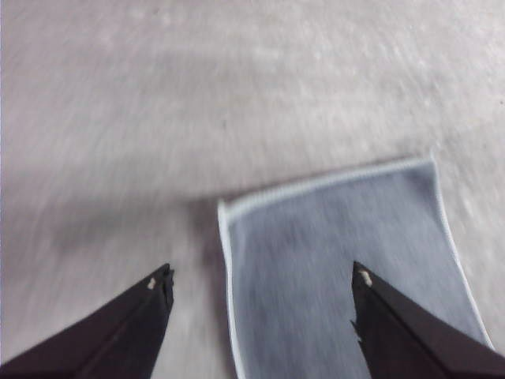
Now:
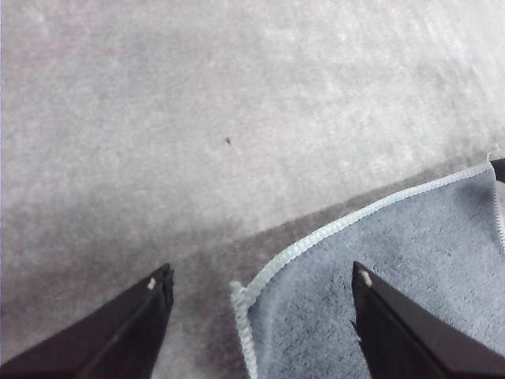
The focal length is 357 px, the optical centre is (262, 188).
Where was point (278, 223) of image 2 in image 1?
[256, 183]
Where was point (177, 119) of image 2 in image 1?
[190, 108]
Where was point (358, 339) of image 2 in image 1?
[309, 268]
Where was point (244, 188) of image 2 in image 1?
[233, 157]
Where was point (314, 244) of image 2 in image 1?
[281, 201]
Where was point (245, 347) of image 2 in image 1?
[227, 255]
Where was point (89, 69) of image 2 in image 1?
[135, 73]
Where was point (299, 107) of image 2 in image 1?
[278, 106]
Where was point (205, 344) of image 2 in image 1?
[201, 251]
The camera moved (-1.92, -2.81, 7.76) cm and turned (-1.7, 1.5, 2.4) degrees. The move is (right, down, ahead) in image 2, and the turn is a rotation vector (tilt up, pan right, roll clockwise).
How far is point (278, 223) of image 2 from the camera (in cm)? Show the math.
Match in image 1: (256, 183)
Lens distortion: small
Corrected for the turn = (256, 183) rotated by (1.7, -1.5, -2.4) degrees = (246, 173)
Parallax in y = 173 - 223 = -50 px
Pixels from centre = 173 - 188 = -15 px
Depth = (focal length · move down - pixels from centre · move ahead) / parallax = (357 · (-2.81) - (-15) · 7.76) / (-50) = (-1003.17 - (-116.4)) / (-50) = -886.77 / (-50) = 17.7 cm
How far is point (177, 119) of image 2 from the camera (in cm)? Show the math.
Match in image 1: (190, 108)
Lens distortion: small
Corrected for the turn = (190, 108) rotated by (1.7, -1.5, -2.4) degrees = (176, 100)
Parallax in y = 100 - 119 = -19 px
Pixels from centre = 100 - 188 = -88 px
Depth = (focal length · move down - pixels from centre · move ahead) / parallax = (357 · (-2.81) - (-88) · 7.76) / (-19) = (-1003.17 - (-682.88)) / (-19) = -320.29 / (-19) = 16.9 cm
